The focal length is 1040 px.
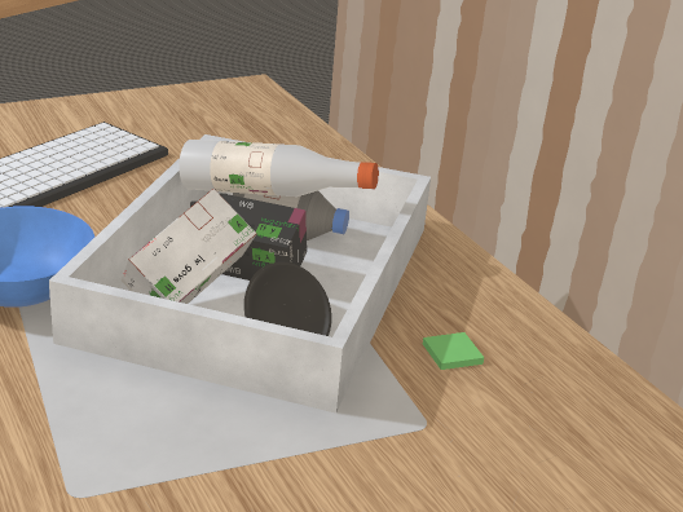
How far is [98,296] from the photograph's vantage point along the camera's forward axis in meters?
1.01

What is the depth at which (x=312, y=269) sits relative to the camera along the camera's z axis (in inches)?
47.90

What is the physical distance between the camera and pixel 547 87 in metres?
1.35

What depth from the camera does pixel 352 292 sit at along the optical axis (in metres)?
1.18

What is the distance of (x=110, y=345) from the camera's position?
103.1 centimetres

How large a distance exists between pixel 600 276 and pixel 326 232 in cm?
35.5

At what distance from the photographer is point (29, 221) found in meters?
1.18

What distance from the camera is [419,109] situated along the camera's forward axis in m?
1.63

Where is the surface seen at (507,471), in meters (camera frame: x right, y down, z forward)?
(0.149, 0.193, 0.940)

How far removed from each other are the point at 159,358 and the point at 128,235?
185 millimetres

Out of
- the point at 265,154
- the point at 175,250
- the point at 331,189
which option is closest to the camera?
the point at 175,250

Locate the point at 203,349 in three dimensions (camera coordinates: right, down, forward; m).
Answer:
(-0.133, 0.090, 1.001)

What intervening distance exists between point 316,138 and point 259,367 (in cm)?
63.4

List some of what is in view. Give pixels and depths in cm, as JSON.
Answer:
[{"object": "bowl", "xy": [289, 299], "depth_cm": 109.4}, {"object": "keyboard", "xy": [48, 170], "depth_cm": 135.9}, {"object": "box", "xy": [190, 251], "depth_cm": 104.5}]

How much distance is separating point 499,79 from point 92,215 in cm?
57.8

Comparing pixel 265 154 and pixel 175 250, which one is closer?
pixel 175 250

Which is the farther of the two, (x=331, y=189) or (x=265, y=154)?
(x=331, y=189)

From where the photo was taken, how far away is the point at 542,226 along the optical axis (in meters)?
1.41
